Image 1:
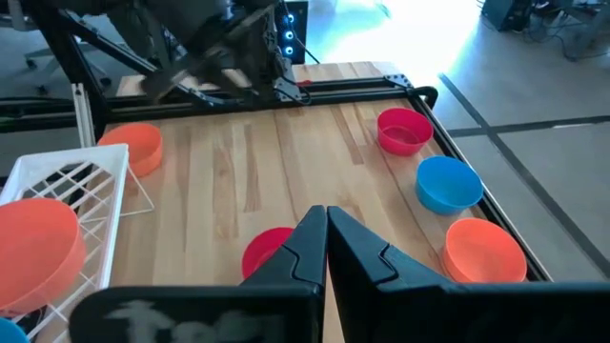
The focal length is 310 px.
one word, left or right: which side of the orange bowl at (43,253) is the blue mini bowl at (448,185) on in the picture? Right.
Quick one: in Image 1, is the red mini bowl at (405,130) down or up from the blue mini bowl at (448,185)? Up.
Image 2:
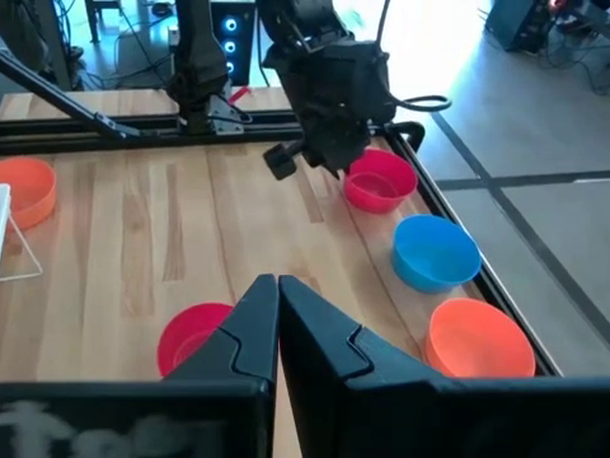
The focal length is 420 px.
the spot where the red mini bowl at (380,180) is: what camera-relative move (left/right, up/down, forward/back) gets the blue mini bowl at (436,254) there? Left: 4.9cm / up: 12.2cm / forward: 10.6cm.
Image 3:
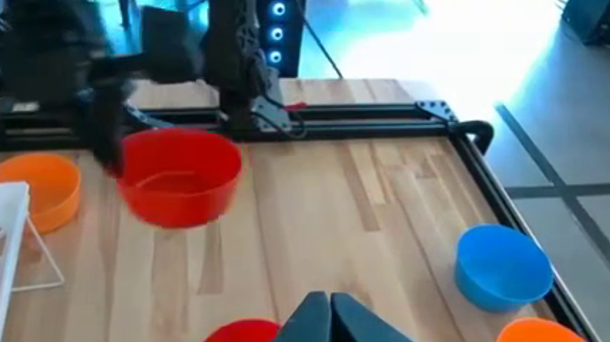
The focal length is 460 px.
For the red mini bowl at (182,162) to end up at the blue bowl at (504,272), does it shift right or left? Right.
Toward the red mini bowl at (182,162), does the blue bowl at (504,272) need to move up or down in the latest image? Up.
